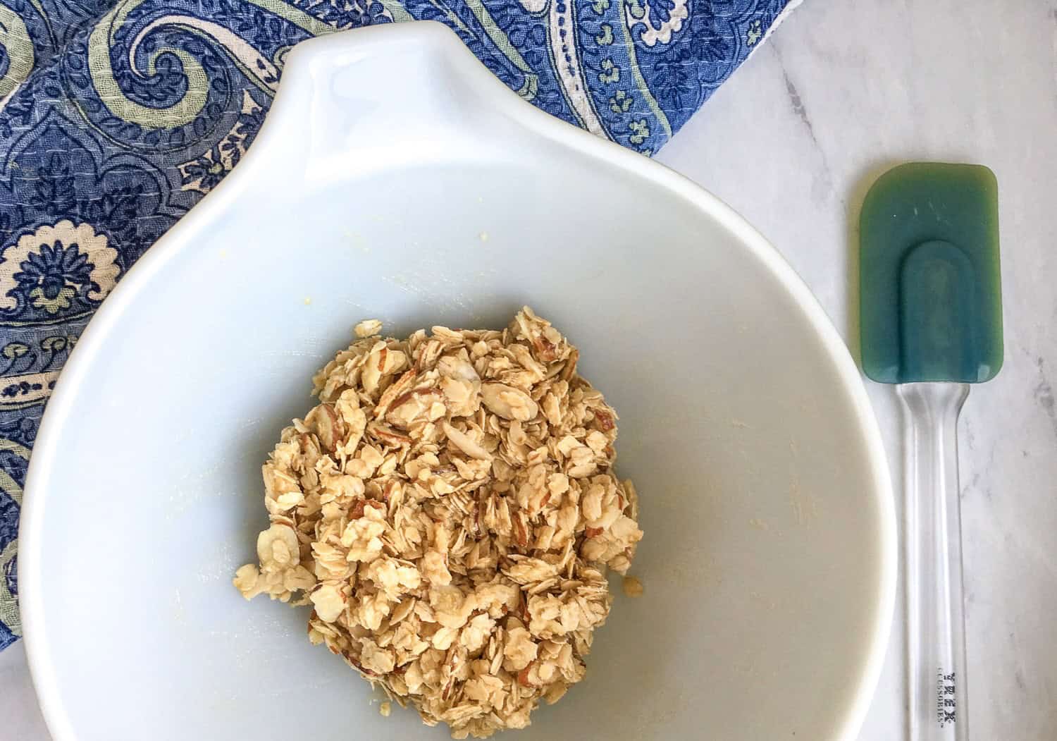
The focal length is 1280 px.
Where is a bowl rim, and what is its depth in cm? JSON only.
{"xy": [532, 123], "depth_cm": 39.9}
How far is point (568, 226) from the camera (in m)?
0.425
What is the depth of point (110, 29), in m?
0.462
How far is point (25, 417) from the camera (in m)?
0.461
